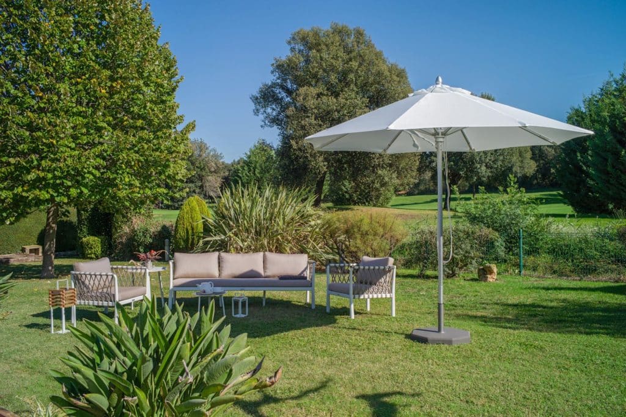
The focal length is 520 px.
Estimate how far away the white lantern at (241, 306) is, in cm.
753.5
